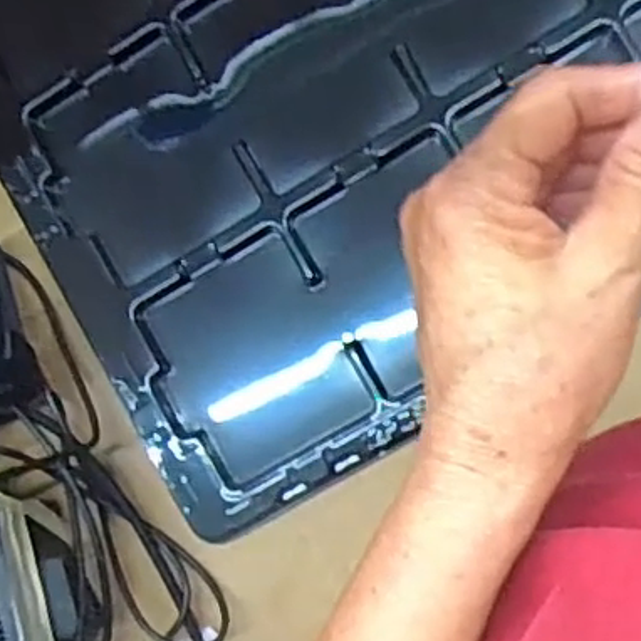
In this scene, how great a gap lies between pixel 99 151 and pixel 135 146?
0.017 meters

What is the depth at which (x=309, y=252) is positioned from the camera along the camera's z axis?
44.1cm

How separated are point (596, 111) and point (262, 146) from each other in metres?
0.203

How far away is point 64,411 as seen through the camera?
0.449 m

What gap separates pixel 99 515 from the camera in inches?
17.61

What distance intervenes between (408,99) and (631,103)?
0.179 metres

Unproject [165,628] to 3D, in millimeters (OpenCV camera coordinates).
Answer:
(-72, 143, 441)

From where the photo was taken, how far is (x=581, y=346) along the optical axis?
0.260 metres

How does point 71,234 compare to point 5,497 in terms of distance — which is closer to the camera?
point 5,497

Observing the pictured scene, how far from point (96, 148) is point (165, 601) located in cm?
21.6

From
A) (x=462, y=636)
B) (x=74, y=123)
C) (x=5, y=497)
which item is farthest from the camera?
(x=74, y=123)

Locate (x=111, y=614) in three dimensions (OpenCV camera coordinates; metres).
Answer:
(-0.097, 0.137, 0.439)

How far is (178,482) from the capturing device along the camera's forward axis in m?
0.441

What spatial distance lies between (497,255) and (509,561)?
0.275ft

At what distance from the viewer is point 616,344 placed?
0.263 m

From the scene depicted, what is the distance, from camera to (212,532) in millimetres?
436

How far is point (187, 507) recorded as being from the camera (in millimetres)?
441

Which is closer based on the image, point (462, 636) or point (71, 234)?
point (462, 636)

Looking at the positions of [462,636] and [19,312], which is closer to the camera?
[462,636]

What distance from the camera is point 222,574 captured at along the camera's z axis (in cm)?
45.6

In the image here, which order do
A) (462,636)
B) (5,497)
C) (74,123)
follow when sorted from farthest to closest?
(74,123) > (5,497) > (462,636)

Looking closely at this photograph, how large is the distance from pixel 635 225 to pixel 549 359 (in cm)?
4.3

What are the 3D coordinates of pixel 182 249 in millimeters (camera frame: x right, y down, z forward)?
(-64, -33, 452)
